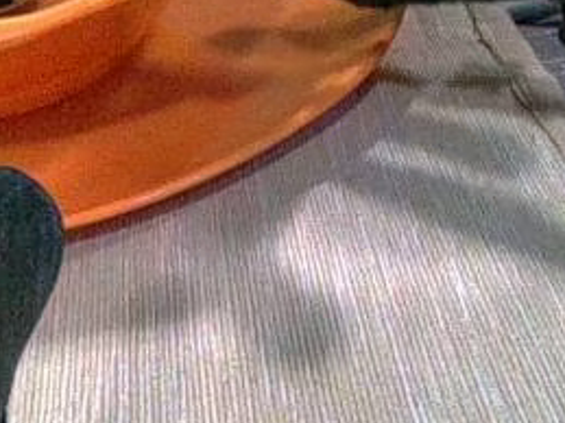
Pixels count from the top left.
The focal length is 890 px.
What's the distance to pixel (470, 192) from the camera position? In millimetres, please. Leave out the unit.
209

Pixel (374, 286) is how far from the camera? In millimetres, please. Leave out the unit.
191

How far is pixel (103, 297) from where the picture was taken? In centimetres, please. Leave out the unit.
19.5

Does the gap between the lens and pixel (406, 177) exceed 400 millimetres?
no

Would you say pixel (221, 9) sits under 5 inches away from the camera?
no

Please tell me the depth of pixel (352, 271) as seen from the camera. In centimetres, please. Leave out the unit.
19.5

